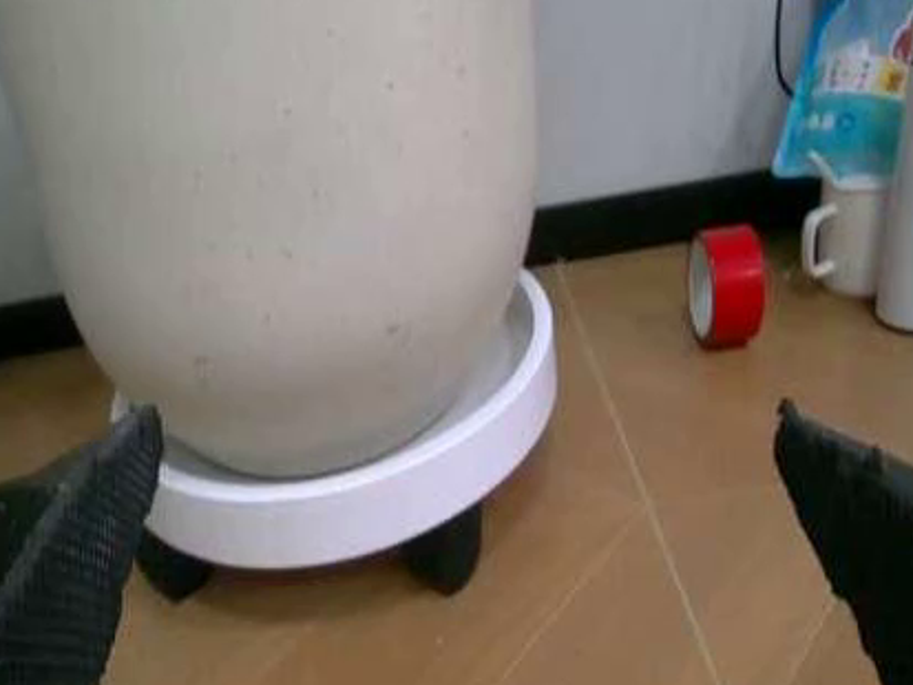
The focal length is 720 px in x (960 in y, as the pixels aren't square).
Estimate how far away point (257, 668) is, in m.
0.536
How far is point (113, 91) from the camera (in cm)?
40.7
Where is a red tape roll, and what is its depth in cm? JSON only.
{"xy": [723, 259], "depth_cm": 71.5}
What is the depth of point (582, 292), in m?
0.896
